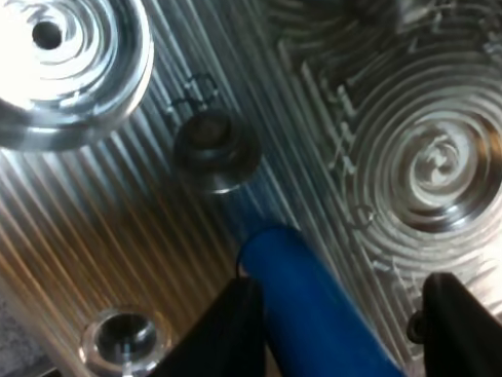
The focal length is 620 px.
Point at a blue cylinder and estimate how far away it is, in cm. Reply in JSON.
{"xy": [319, 338], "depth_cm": 10.6}
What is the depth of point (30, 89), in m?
0.121
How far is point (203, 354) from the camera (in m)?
0.082
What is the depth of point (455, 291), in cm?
9.5
